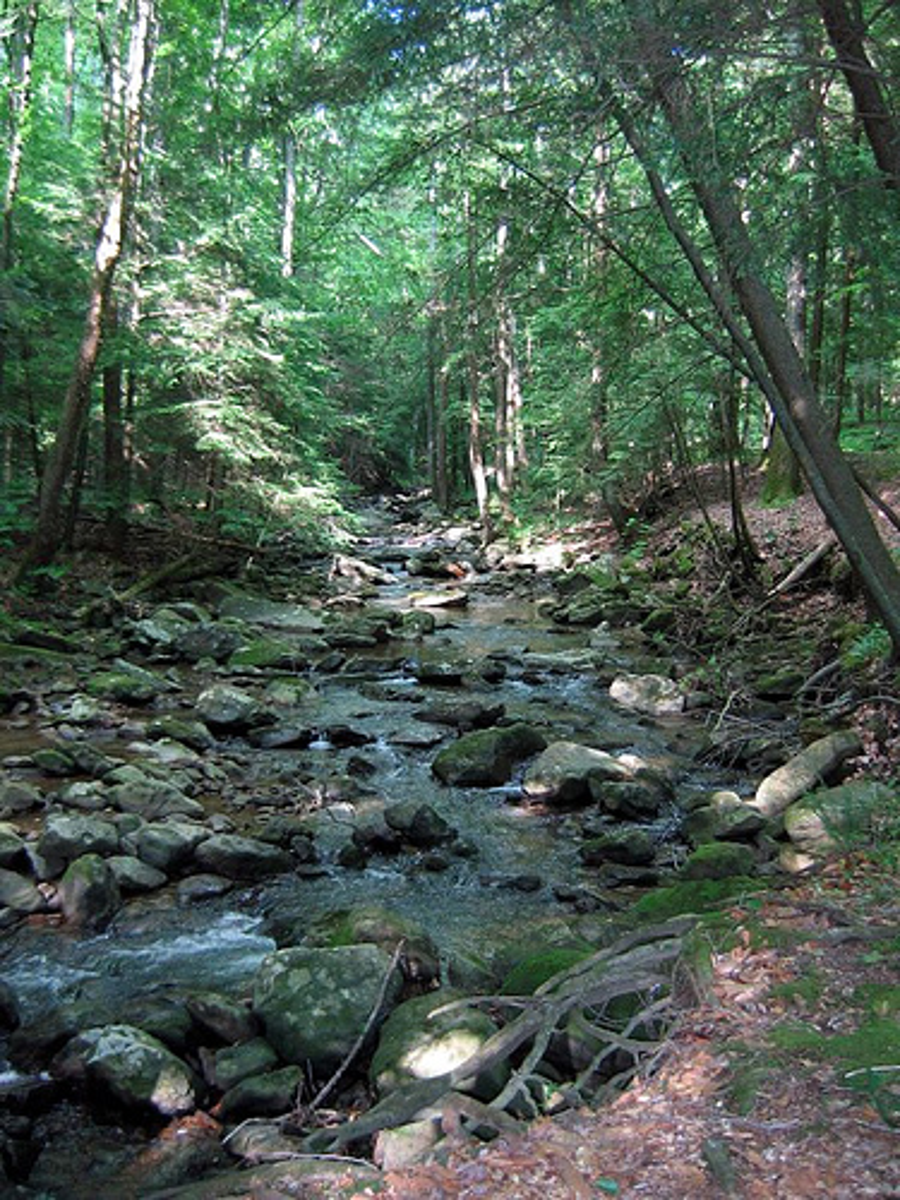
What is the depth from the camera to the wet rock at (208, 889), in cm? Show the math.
Edges: (176, 896), (233, 883)
True size parallel to the image plane ≈ 39.3 cm
Size in pixels = sqrt((233 - 176)^2 + (896 - 883)^2) = 58 px
Focal length ≈ 850 px
Distance from the camera = focal length * true size / size in pixels = 850 * 39.3 / 58 = 575.9 cm
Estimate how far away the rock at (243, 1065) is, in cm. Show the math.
Edges: (208, 1081), (274, 1051)
True size parallel to the image plane ≈ 33.1 cm
Size in pixels = sqrt((274 - 208)^2 + (1081 - 1051)^2) = 72 px
Distance from the camera = focal length * true size / size in pixels = 850 * 33.1 / 72 = 390.8 cm
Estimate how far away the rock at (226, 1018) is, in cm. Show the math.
Edges: (186, 1006), (257, 1030)
True size parallel to the image plane ≈ 36.5 cm
Size in pixels = sqrt((257 - 186)^2 + (1030 - 1006)^2) = 75 px
Distance from the camera = focal length * true size / size in pixels = 850 * 36.5 / 75 = 413.7 cm
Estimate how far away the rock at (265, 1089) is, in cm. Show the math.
Edges: (215, 1109), (304, 1084)
True size parallel to the image plane ≈ 39.8 cm
Size in pixels = sqrt((304 - 215)^2 + (1109 - 1084)^2) = 92 px
Distance from the camera = focal length * true size / size in pixels = 850 * 39.8 / 92 = 367.7 cm
